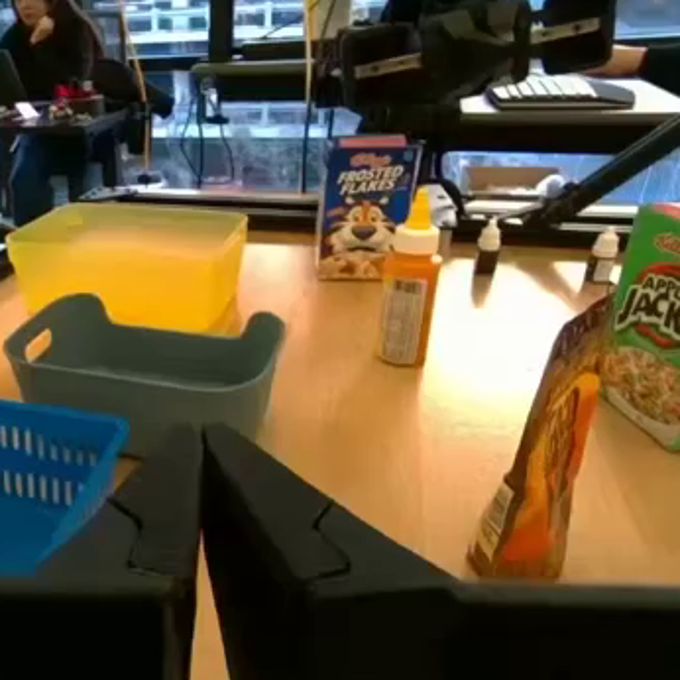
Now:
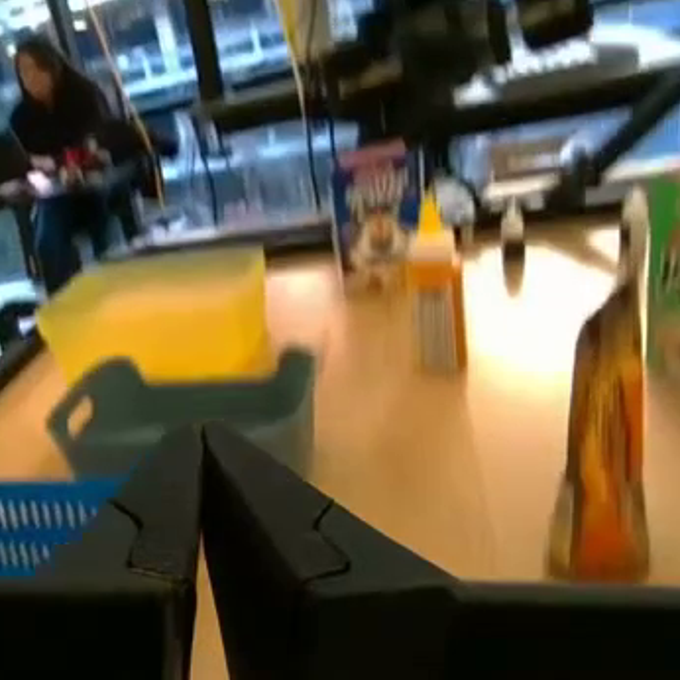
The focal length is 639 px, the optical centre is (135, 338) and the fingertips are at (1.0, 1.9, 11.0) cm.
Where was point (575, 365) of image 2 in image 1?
[541, 380]
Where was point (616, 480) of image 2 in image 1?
[552, 489]
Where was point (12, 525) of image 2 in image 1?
out of view
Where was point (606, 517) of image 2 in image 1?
[536, 520]
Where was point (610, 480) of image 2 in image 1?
[548, 488]
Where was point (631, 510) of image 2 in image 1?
[559, 515]
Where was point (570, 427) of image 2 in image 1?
[524, 436]
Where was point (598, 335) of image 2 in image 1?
[565, 355]
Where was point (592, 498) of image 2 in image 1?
[529, 502]
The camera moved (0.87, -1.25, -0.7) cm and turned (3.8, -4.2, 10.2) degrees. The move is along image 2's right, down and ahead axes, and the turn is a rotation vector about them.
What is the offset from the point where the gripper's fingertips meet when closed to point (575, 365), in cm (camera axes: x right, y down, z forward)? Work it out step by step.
Match in image 1: (541, 380)
Lens distortion: small
Corrected for the turn = (541, 380) rotated by (-3.8, 4.2, -10.2) degrees = (616, 345)
Parallax in x = 616 - 575 = 41 px
Pixels from centre = 616 - 135 = 481 px
Depth = (focal length * move right - pixels from centre * move ahead) / parallax = (639 * 0.87 - 481 * (-0.7)) / 41 = (555.93 - (-336.7)) / 41 = 892.63 / 41 = 21.8 cm
Right of the camera ~ 15.2 cm
Down from the camera ~ 0.9 cm
Offset = (right, down, depth) - fingertips = (15.2, 0.9, 21.8) - (1.0, 1.9, 11.0) = (14.2, -1.0, 10.8) cm
If I closed now, would that point be between the fingertips? no
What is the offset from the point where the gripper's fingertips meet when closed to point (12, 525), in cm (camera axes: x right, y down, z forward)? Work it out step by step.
Match in image 1: out of view, so can't triangulate
Estimated depth ~ 34.3 cm
Right of the camera = (x - centre x) * depth / focal length = (12 - 135) * 34.3 / 639 = -6.6 cm
Down from the camera = (y - centre y) * depth / focal length = (525 - 338) * 34.3 / 639 = 10.0 cm
Offset = (right, down, depth) - fingertips = (-6.6, 10.0, 34.3) - (1.0, 1.9, 11.0) = (-7.6, 8.1, 23.3) cm
If I closed now, would that point be between the fingertips? no
